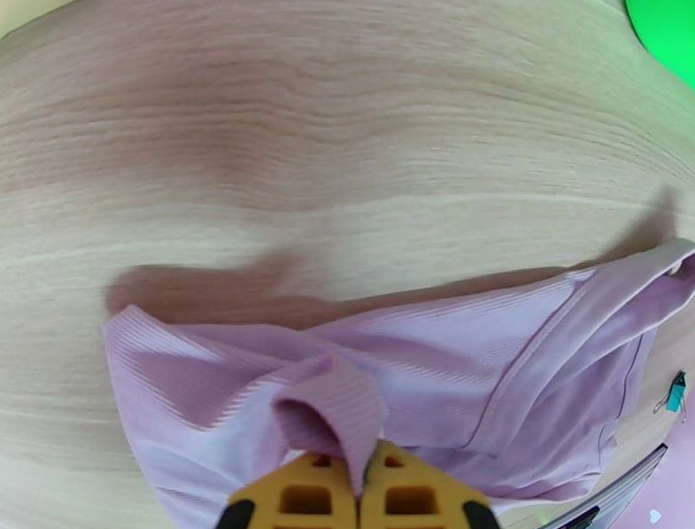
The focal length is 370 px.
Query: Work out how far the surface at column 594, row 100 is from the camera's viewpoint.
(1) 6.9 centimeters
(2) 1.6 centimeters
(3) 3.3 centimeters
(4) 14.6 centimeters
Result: 4
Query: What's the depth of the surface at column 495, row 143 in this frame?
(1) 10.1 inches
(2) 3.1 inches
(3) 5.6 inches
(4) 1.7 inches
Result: 3
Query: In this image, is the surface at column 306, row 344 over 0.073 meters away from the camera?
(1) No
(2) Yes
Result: 2
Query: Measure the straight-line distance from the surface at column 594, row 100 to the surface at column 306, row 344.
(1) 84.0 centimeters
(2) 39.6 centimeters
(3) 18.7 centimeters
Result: 3
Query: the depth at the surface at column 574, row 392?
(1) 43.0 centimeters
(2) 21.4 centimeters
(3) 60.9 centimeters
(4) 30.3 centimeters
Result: 2
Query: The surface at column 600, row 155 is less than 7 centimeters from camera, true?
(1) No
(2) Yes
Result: 1
